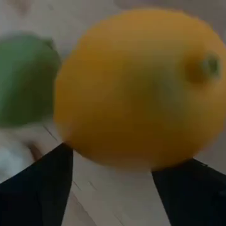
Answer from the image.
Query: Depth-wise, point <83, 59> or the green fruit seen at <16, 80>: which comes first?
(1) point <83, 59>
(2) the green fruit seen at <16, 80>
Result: 1
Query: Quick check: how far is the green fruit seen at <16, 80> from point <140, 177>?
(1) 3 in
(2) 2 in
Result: 1
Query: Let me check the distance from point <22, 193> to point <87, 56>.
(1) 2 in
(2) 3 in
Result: 1
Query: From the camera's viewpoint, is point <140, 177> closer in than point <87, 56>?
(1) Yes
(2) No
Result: 2
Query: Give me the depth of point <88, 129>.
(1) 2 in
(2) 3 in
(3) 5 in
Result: 2
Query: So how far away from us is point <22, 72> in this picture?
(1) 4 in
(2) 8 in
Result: 1
